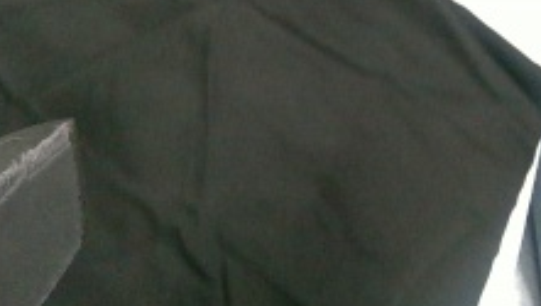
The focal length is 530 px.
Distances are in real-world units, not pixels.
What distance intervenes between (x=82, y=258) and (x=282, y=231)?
56 millimetres

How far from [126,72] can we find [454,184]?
0.11 meters

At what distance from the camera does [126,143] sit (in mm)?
161

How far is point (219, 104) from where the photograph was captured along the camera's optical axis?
17.2 cm

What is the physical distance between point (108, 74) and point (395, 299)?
11.1cm

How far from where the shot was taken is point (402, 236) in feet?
0.55

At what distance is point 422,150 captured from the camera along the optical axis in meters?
0.18

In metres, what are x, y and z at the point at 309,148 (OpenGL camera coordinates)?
(0.013, 0.002, -0.172)

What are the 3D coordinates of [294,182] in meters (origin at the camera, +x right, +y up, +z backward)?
(0.008, -0.009, -0.167)

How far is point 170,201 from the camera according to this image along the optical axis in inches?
6.19

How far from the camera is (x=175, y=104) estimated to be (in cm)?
16.9

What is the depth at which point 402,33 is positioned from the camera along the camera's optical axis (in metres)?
0.20

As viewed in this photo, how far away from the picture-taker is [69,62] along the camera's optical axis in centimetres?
16.7

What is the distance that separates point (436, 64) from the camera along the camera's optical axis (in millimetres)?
196

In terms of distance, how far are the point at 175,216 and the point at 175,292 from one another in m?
0.02

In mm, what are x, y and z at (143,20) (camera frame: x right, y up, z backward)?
(-43, 45, -178)

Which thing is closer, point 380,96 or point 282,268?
point 282,268

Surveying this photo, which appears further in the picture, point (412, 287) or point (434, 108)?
point (434, 108)

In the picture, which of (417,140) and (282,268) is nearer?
(282,268)

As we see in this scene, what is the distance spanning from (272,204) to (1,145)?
0.316 ft

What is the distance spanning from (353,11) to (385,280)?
99mm
